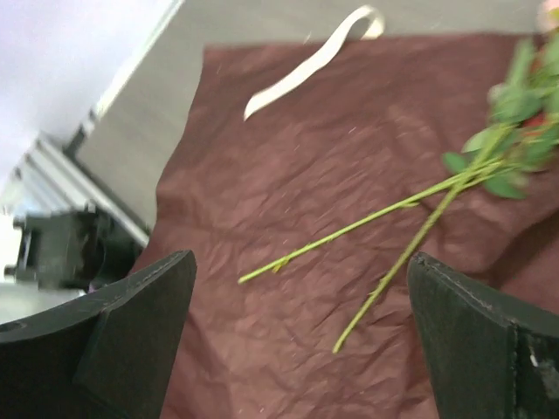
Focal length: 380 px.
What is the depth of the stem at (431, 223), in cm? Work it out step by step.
True size ≈ 27.0 cm
Edge pixels: (339, 337), (510, 127)
Apparent size = √((510 - 339)² + (337 - 127)²) = 271 px
Depth = focal length × true size / apparent size = 380 × 27.0 / 271 = 37.9 cm
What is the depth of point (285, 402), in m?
0.39
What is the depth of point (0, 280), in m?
0.36
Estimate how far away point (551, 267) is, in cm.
27.9
